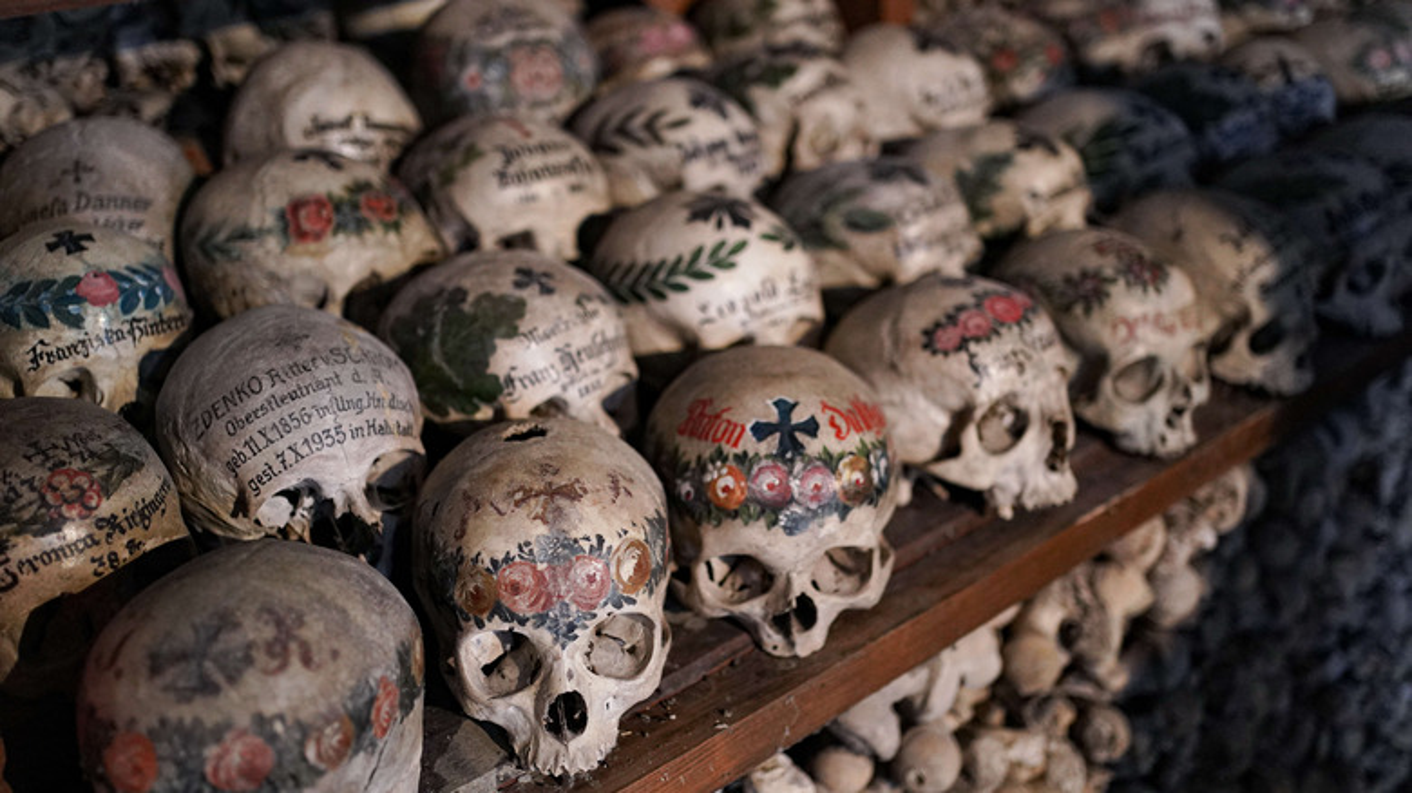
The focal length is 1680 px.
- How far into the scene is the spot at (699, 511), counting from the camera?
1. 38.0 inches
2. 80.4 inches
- 1
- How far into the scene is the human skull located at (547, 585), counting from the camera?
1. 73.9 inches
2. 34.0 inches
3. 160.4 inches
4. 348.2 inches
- 2
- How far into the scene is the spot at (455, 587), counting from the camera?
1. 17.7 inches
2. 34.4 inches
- 2
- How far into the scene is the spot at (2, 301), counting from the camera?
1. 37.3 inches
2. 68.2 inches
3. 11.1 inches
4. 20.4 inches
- 1
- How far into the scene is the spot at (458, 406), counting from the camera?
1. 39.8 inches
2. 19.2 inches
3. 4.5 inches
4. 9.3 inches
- 1
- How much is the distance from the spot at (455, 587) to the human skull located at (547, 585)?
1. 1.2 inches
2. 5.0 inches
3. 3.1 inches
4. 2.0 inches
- 4
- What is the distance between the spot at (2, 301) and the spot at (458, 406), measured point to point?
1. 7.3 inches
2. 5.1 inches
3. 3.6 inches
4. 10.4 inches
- 4
